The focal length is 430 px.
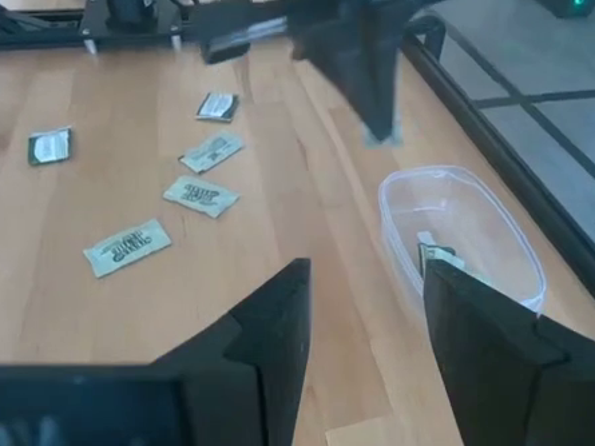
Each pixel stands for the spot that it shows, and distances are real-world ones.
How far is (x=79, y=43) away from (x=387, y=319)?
1.740ft

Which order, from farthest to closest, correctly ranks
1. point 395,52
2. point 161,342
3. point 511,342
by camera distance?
point 161,342 > point 395,52 > point 511,342

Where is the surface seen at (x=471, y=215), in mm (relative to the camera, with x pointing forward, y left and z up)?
(382, -158, 7)

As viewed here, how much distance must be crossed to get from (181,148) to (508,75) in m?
2.577

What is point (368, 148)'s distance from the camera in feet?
1.487

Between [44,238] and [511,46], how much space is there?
3111 millimetres

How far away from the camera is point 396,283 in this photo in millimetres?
337

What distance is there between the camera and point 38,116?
1.558 feet

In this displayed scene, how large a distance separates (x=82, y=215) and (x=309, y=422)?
0.839 ft

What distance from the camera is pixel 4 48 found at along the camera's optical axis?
565 mm

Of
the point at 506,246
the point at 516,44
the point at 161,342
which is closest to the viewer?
the point at 161,342

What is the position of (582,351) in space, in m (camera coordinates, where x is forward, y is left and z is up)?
(0.061, -0.042, -0.019)

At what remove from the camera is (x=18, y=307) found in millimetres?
318

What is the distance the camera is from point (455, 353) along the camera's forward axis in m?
0.087

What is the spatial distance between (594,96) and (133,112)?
271.3 cm

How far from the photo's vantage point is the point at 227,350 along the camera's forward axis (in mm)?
63

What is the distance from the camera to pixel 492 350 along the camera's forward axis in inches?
2.81

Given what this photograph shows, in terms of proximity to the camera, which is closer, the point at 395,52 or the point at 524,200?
the point at 395,52

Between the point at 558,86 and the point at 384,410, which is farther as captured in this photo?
the point at 558,86

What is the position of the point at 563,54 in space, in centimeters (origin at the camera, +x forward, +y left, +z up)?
(269.4, -174.8, 111.1)

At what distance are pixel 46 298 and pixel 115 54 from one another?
373 millimetres

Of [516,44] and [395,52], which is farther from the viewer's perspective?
[516,44]

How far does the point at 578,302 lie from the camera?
1.070ft
